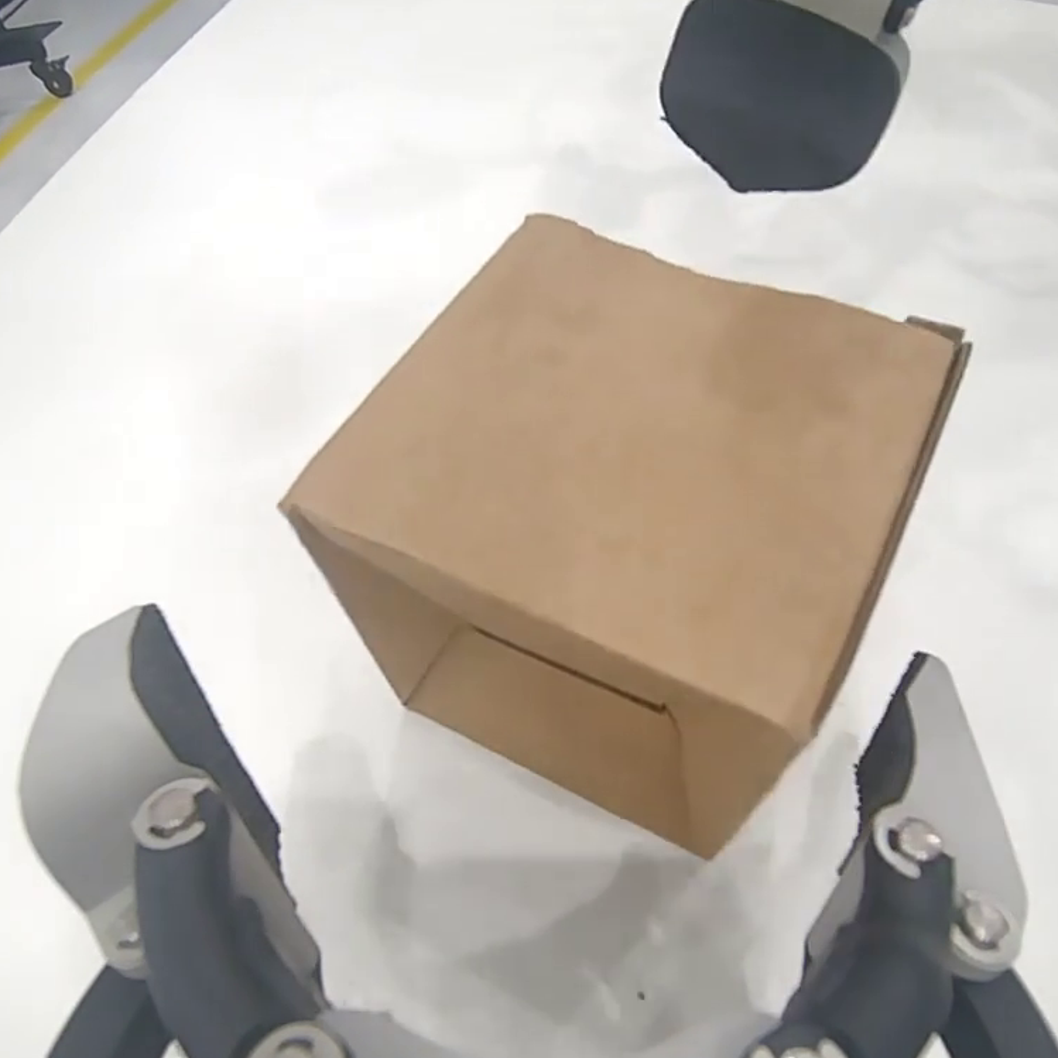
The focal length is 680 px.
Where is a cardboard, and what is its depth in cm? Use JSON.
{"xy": [606, 530], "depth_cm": 8.9}
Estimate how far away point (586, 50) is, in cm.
33.6
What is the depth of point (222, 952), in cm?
7.2
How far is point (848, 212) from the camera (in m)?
0.263
